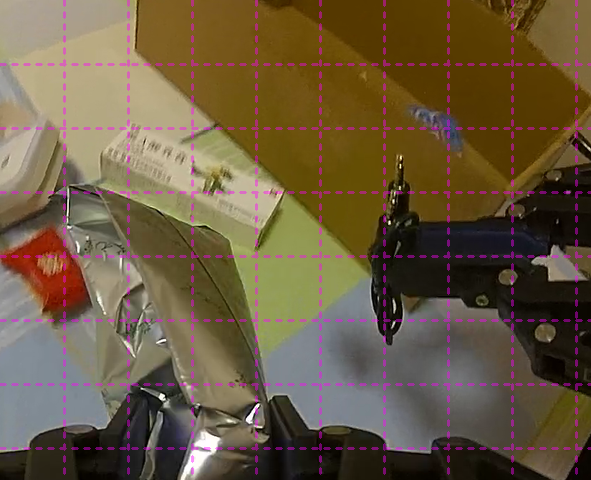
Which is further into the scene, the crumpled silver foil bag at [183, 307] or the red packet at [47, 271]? the red packet
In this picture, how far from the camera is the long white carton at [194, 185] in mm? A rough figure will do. ~355 mm
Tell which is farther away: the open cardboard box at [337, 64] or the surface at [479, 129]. the surface at [479, 129]
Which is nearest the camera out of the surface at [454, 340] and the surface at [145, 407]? the surface at [145, 407]
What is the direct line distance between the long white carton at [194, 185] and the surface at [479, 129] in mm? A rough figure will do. ~292 mm
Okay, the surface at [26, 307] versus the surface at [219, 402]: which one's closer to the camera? the surface at [219, 402]
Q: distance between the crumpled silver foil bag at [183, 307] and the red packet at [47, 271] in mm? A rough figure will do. ~199 mm
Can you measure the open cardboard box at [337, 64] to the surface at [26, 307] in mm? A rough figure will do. ~240 mm
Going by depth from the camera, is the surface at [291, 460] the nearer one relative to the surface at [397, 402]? yes
